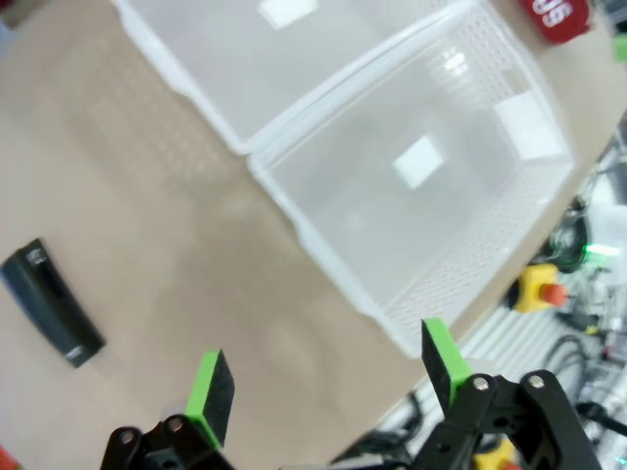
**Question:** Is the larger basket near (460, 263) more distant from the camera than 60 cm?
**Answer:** No.

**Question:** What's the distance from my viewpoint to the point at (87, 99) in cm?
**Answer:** Around 26.4 cm.

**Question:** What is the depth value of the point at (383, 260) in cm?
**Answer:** Around 34.8 cm.

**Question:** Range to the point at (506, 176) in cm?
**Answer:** Around 38.4 cm.

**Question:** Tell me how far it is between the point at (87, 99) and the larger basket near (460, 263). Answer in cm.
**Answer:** Around 39.4 cm.

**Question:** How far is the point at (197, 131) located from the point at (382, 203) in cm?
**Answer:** Around 18.6 cm.

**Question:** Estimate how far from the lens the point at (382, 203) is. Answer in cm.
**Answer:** Around 34.2 cm.

